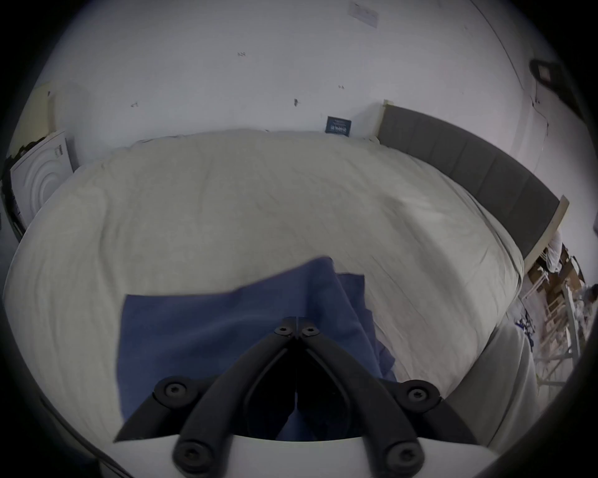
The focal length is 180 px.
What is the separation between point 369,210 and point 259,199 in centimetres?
21.1

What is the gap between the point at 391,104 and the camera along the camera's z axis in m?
0.840

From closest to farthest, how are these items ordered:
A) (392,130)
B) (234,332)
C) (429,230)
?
(234,332), (429,230), (392,130)

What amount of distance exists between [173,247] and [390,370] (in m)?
0.298

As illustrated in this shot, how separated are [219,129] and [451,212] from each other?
1140 millimetres

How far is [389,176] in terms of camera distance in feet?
1.605

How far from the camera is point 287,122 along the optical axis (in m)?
0.906

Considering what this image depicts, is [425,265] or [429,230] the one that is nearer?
[425,265]

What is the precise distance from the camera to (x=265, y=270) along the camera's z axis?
0.662ft

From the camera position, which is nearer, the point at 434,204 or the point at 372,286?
the point at 372,286

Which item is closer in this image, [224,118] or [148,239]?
[148,239]

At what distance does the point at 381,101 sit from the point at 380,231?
1.211 m

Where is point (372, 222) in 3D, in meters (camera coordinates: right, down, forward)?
(0.133, -0.032, 0.303)

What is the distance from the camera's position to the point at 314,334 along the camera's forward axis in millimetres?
85

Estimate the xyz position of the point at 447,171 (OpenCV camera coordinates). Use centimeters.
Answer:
(66.0, -30.6, 57.2)

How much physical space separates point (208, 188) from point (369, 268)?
0.315 meters

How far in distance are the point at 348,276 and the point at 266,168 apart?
319 millimetres

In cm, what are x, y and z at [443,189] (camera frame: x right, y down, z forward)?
(54.5, -19.2, 51.1)

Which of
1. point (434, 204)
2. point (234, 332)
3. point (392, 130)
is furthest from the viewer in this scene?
point (392, 130)

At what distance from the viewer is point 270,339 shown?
8.0 cm

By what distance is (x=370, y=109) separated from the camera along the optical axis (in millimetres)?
938

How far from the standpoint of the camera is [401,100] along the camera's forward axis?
0.902m

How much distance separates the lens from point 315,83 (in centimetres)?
76.7
